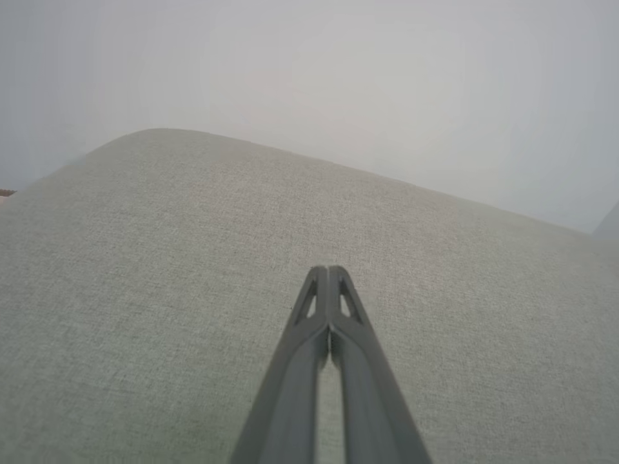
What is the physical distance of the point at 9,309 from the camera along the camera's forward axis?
199 mm

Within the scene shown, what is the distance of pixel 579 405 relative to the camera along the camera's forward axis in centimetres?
20.2

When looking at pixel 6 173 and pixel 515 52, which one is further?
pixel 6 173

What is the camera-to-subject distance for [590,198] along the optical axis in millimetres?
664

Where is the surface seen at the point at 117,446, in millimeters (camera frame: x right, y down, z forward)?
(-94, 105, 157)

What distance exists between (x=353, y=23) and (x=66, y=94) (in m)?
0.588

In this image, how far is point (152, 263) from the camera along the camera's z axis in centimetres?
24.3

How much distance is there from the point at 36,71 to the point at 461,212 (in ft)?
2.686

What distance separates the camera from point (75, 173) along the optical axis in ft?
1.063

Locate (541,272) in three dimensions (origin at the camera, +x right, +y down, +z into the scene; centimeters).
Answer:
(23.2, 4.1, 29.6)

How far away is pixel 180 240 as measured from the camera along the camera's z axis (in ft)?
0.876

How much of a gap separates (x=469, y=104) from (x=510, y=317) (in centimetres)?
47.6

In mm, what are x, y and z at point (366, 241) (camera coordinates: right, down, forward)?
(55, 9, 301)

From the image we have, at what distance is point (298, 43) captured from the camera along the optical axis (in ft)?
1.795

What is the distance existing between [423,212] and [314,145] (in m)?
0.363

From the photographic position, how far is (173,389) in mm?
179

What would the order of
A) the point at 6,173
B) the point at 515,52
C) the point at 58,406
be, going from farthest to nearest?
the point at 6,173 → the point at 515,52 → the point at 58,406

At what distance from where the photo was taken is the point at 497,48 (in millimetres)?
503

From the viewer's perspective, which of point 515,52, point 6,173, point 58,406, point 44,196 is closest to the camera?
point 58,406

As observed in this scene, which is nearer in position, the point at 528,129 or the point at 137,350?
the point at 137,350

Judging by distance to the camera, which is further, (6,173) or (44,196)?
(6,173)

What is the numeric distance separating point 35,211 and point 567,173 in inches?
34.70

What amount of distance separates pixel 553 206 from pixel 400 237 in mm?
611
